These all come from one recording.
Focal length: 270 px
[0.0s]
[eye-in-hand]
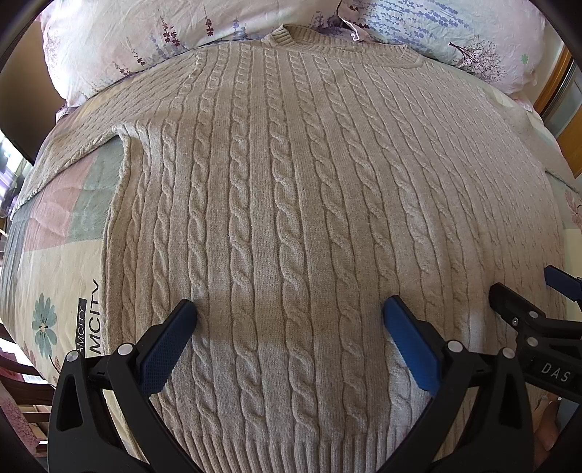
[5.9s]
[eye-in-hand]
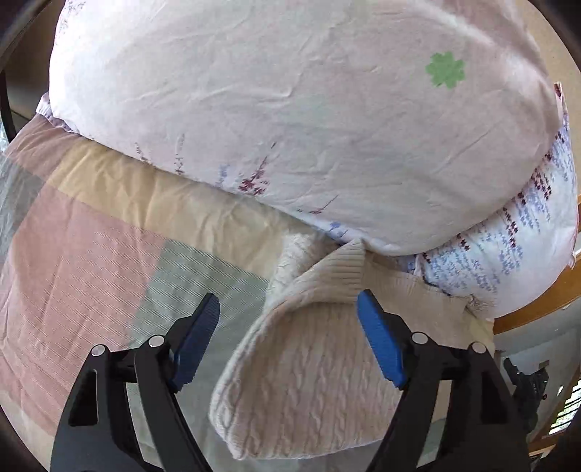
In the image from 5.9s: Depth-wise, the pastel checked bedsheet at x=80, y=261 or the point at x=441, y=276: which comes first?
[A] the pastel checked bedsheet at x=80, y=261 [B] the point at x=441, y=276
A
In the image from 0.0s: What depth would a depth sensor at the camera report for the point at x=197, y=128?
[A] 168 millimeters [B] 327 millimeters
A
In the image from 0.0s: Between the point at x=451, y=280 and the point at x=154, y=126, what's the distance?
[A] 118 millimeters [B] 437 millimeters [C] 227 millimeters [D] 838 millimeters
C
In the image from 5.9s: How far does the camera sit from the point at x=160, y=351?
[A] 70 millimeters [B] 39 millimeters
A
